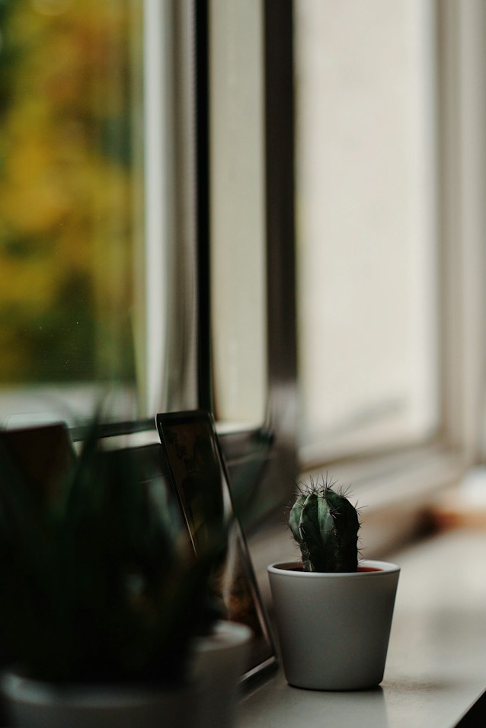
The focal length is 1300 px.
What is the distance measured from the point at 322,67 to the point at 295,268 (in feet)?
1.90

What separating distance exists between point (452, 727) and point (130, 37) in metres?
0.67

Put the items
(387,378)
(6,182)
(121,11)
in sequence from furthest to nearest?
(387,378) → (121,11) → (6,182)

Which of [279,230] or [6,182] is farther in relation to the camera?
[279,230]

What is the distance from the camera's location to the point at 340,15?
1.92 metres

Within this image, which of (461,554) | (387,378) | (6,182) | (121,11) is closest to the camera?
(6,182)

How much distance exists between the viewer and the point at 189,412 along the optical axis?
971 mm

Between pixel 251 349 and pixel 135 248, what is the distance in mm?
208

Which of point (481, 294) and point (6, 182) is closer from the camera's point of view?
point (6, 182)

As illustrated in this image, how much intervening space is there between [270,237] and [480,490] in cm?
85

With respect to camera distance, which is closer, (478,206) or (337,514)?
(337,514)

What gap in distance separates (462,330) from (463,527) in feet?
1.62

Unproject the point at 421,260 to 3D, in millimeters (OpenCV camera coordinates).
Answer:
(312, -180, 2270)

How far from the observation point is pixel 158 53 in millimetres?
1238

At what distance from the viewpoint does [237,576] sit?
98 centimetres

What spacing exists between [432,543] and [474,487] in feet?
0.65

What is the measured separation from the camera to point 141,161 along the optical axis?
1.22 meters

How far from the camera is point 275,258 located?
137 centimetres

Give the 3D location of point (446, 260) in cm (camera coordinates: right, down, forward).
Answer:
(37, -19, 239)

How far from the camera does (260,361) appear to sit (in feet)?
4.43

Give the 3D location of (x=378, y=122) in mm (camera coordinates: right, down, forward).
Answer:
(219, -391, 2099)

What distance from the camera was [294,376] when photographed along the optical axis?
1.39 metres

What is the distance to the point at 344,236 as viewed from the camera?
194cm
